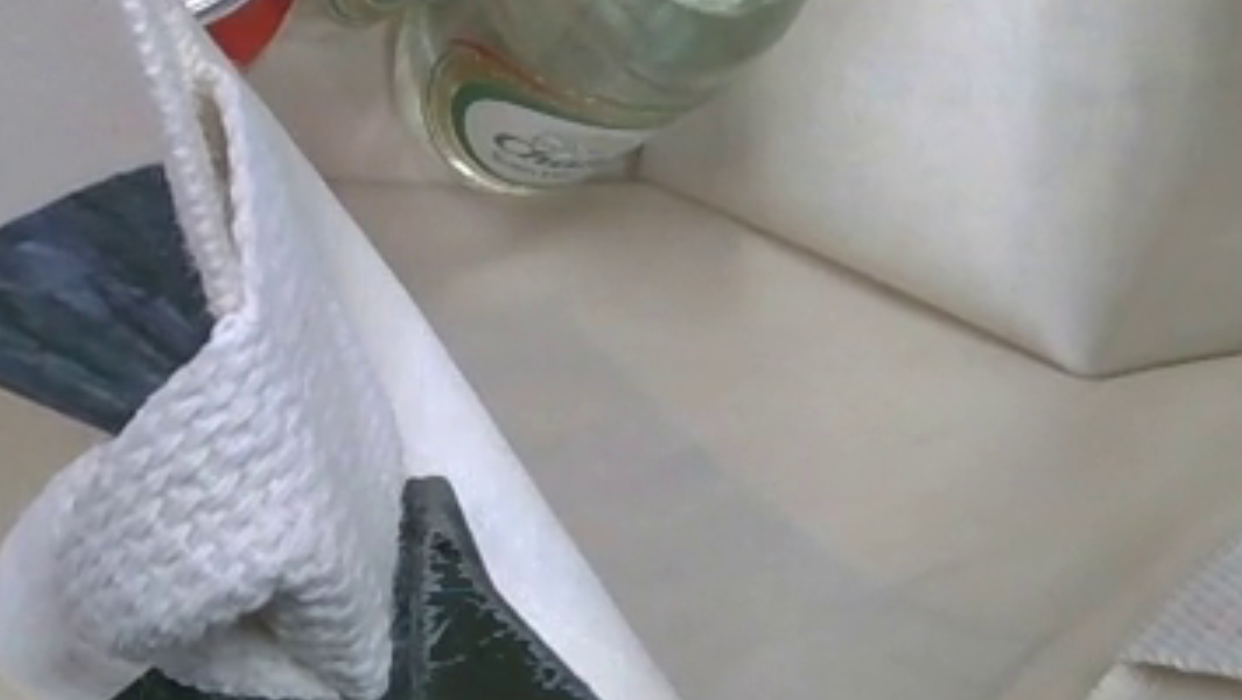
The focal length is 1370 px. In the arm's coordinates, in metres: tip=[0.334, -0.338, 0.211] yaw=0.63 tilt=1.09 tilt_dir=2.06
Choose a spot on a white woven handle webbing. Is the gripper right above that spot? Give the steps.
White woven handle webbing: at (222, 551)
Spot straight below the gripper: (203, 563)
Offset right in the picture ≈ -0.025 m
Offset up in the picture ≈ -0.007 m
Picture right, in the arm's axes = (cos(yaw), sin(yaw)) = (cos(0.63), sin(0.63)) = (0.808, 0.589)
Picture up, in the arm's axes = (-sin(yaw), cos(yaw)) = (-0.589, 0.808)
Move = offset right * picture right + offset up * picture up = -0.025 * (0.808, 0.589) + (-0.007) * (-0.589, 0.808) = (-0.016, -0.020) m
Goal = tip + move = (0.334, -0.338) + (-0.016, -0.020) = (0.318, -0.358) m
Length of the move = sqrt((-0.016)^2 + (-0.020)^2) = 0.026 m
Lined up (within 0.02 m)? 0.026 >= 0.02, so no
